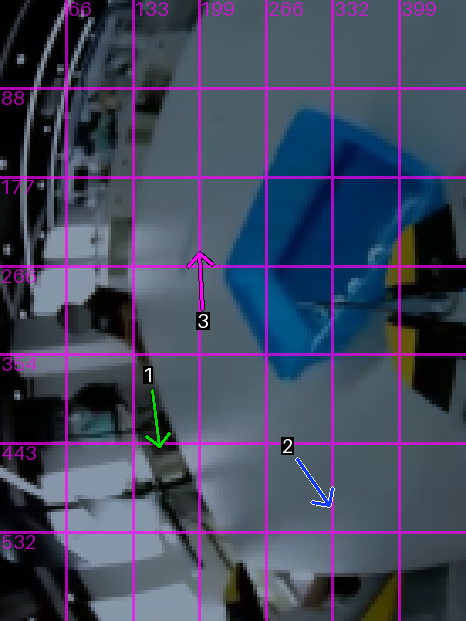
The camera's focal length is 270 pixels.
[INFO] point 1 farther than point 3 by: 1.926 m
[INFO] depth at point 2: 0.221 m
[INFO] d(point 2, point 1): 2.576 m
